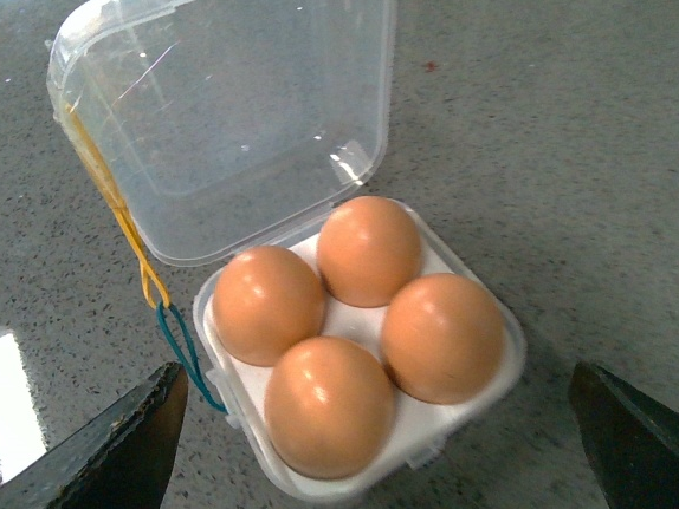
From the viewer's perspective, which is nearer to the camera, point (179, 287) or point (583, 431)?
point (583, 431)

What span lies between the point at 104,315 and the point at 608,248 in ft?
0.811

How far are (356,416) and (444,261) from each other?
3.09 inches

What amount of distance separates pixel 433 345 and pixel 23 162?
11.70 inches

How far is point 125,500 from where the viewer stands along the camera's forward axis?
0.251 feet

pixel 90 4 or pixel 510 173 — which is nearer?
pixel 90 4

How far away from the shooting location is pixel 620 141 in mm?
275

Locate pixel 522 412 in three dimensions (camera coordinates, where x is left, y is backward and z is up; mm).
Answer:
(-72, -185, -63)

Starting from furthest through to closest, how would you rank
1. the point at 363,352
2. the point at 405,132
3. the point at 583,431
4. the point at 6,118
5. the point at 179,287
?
1. the point at 6,118
2. the point at 405,132
3. the point at 179,287
4. the point at 363,352
5. the point at 583,431

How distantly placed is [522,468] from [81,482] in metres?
0.157

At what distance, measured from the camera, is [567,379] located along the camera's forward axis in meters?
0.192

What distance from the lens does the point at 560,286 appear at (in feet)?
0.718

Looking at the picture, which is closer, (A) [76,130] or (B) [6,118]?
(A) [76,130]

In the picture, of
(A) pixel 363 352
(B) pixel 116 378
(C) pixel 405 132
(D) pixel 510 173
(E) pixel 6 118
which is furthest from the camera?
(E) pixel 6 118

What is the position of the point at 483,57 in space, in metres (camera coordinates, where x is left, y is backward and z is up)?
(-0.101, -0.337, 0.139)

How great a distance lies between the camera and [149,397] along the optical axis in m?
0.084

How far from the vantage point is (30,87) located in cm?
35.8

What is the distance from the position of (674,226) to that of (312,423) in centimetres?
20.9

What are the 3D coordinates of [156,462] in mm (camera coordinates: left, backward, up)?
(34, -86, -39)

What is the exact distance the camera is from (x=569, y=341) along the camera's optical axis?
202mm

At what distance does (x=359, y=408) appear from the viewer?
136 millimetres

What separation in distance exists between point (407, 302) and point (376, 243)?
2.8 centimetres

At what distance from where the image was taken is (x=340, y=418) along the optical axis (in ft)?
0.438
